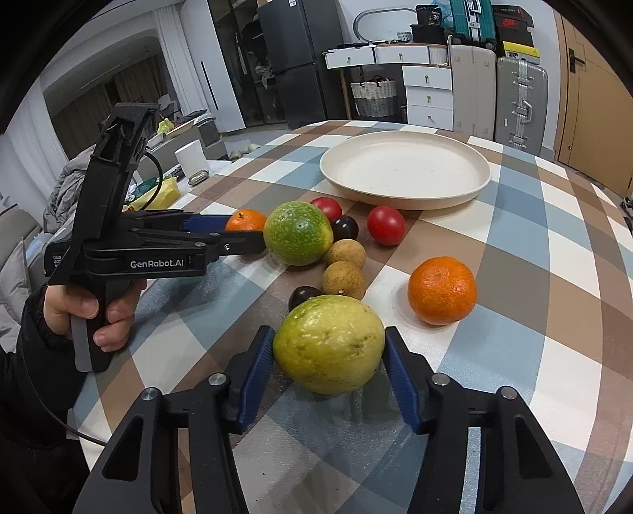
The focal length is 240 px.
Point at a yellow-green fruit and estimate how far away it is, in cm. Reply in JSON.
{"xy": [328, 345], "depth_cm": 9.4}
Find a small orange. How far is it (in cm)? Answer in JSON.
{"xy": [442, 288], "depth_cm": 11.6}
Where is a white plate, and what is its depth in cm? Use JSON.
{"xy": [396, 168], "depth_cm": 26.7}
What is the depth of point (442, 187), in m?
0.226
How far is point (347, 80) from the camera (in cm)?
159.8
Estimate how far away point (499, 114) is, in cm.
98.4
